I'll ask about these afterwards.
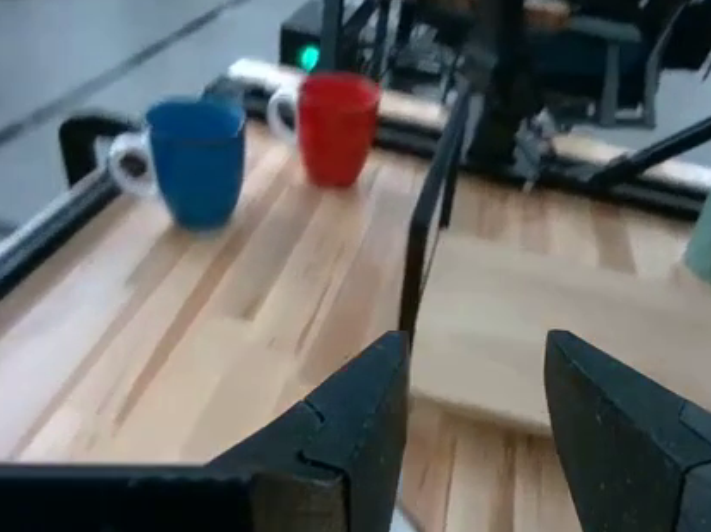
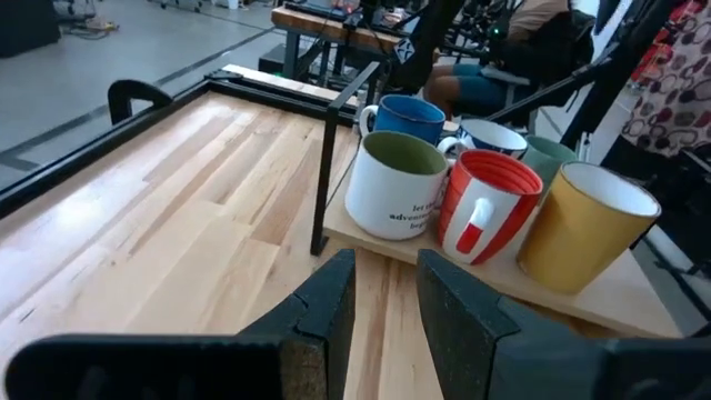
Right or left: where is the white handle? right
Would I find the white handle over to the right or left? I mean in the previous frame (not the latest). left
